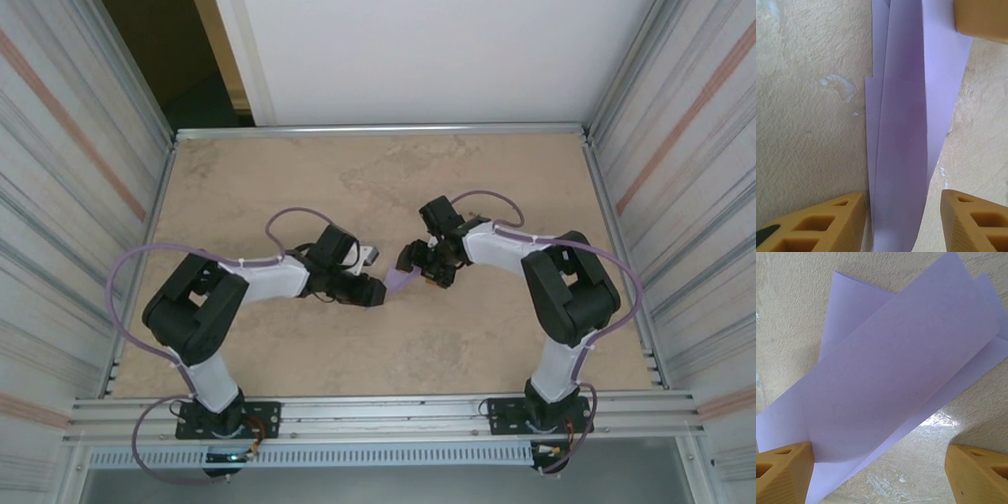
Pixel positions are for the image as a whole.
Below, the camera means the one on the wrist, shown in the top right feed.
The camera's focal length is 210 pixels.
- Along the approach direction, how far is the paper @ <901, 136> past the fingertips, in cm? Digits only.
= 1.3
